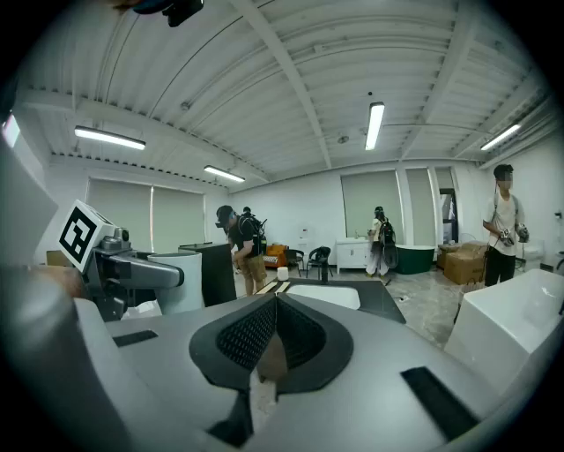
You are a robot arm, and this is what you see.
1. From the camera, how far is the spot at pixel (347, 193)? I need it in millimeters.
3166mm
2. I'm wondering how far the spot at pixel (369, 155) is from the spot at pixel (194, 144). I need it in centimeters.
365.6cm
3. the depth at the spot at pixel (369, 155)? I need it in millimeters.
2632mm
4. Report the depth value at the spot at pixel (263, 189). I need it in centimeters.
405.5cm
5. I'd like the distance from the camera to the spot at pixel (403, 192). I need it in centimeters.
252.0cm
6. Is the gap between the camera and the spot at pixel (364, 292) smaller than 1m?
yep
